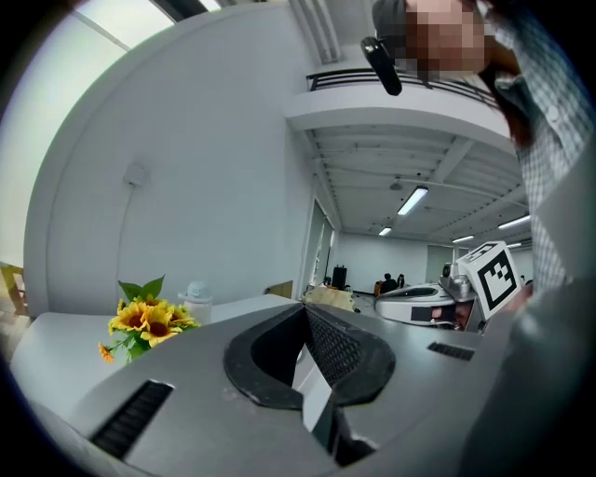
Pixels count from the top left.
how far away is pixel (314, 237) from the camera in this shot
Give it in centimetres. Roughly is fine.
302 cm.
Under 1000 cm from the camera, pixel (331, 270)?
Yes.
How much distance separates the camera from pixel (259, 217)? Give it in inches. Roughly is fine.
41 in.
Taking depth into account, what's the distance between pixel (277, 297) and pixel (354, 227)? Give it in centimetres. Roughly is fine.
438 cm.
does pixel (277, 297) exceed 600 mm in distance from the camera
Yes.
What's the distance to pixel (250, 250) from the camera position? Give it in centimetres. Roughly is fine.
99 cm.
